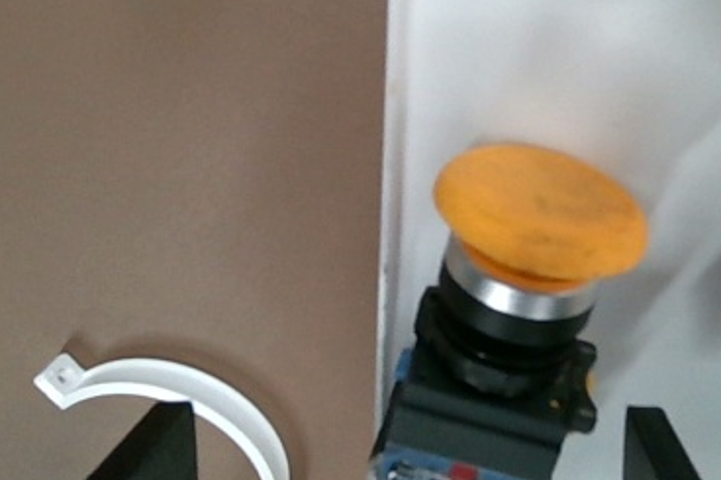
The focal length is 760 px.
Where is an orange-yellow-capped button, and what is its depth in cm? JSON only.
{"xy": [547, 222], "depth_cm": 17.4}
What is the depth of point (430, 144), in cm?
20.5
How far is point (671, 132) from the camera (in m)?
0.185
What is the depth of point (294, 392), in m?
0.457
